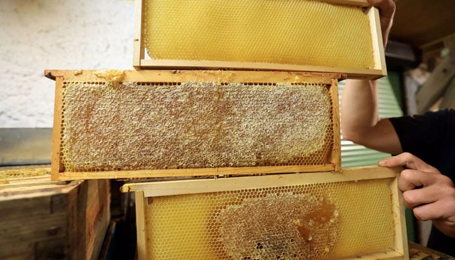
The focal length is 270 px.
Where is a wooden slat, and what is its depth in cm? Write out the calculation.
Location: (197, 77)
Edges: (44, 72), (343, 77)
Apparent size = sqrt((343 - 44)^2 + (77 - 72)^2) = 299 px
True size ≈ 48.5 cm
Distance = focal length * true size / apparent size = 270 * 48.5 / 299 = 43.8 cm
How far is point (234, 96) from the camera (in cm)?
44.4
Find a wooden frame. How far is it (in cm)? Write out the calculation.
Location: (181, 78)
Edges: (56, 122), (337, 114)
Apparent size = sqrt((337 - 56)^2 + (122 - 114)^2) = 281 px
True size ≈ 44.8 cm
Distance = focal length * true size / apparent size = 270 * 44.8 / 281 = 43.0 cm
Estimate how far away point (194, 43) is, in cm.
45.4
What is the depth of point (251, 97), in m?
0.448
